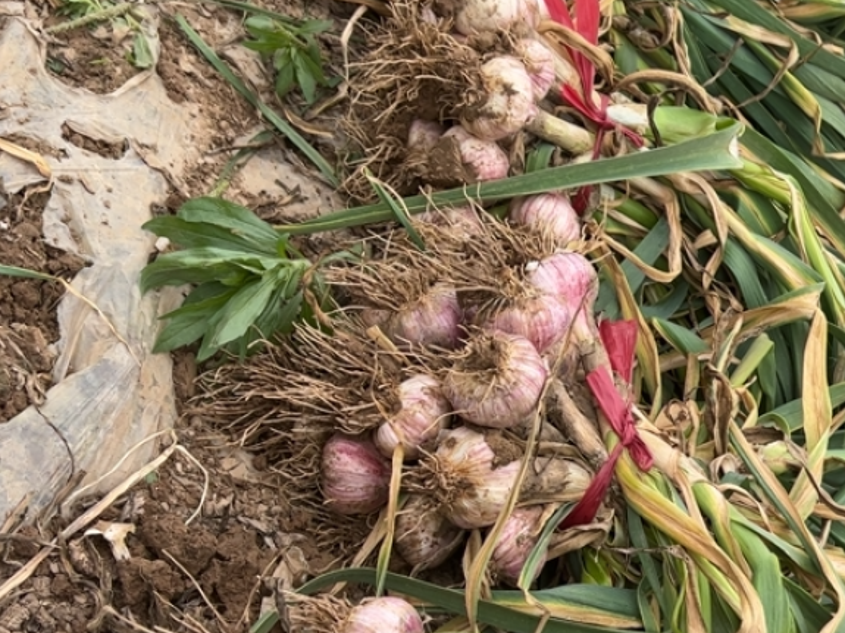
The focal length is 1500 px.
Input: So how far away from us is the green foliage at <228, 278> in this picture, in cm? Format: JSON
Output: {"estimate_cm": 74.3}
Input: So how far away from us is point <319, 494> in this picture, in cm? Format: JSON
Output: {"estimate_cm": 74.9}
Input: So how far away from us is point <40, 169> in this picture, in cm? Format: JSON
Output: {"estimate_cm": 76.0}
Input: So how far away from us is point <440, 317> in this picture, in cm? Format: JSON
Output: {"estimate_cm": 74.0}
Input: So how far away from us is point <97, 532> in this picture, in cm? Format: JSON
Output: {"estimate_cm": 69.6}
Input: What's the spatial distance between point <319, 494> and the green foliage at <228, 278>, in cm? Format: JSON
Output: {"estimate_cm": 11.7}
